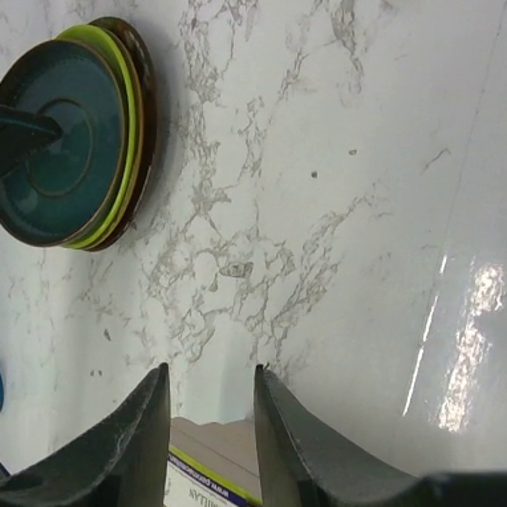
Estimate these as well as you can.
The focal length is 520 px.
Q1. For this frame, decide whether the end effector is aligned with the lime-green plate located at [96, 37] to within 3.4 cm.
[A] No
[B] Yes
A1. [A]

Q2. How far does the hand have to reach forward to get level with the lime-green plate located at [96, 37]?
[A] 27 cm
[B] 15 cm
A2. [A]

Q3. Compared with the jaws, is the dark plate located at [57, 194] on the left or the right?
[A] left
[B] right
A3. [A]

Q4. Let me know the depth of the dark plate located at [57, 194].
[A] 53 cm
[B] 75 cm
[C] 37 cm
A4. [C]

